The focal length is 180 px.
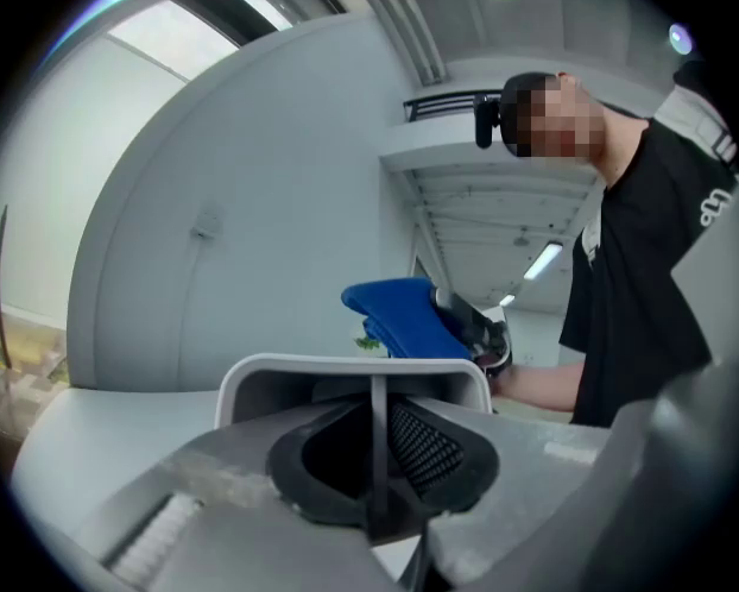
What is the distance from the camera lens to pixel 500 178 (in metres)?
1.271

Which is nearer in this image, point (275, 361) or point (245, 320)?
point (275, 361)

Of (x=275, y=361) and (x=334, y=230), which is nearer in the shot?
(x=275, y=361)

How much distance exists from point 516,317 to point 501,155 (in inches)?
147.97

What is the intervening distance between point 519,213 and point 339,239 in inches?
77.79

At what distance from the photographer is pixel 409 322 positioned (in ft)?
0.469

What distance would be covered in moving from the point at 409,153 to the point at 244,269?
53.90 inches

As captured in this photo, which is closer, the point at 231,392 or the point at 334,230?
the point at 231,392

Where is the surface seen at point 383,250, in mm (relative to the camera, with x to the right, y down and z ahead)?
(112, -379, 1458)

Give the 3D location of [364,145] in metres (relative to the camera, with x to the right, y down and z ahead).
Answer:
(-0.042, -1.053, 1.055)

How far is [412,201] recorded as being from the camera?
170.9 centimetres

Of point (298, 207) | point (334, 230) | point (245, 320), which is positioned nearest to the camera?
point (245, 320)

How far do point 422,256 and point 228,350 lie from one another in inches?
100.05

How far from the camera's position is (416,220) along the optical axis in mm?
1999

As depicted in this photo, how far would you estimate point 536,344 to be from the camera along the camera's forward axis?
3037 millimetres

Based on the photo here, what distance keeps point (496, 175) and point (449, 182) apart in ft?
1.477

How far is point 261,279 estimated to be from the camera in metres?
0.659

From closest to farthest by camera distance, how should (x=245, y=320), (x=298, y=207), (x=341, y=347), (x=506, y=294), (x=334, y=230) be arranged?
(x=245, y=320) < (x=298, y=207) < (x=334, y=230) < (x=341, y=347) < (x=506, y=294)

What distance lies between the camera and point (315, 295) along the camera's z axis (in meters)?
0.911

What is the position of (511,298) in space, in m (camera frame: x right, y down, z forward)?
(3.078, 0.040, 3.289)

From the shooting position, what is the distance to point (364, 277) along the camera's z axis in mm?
1267

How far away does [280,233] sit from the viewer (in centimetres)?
70.2

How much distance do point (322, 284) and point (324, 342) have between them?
1.104 feet
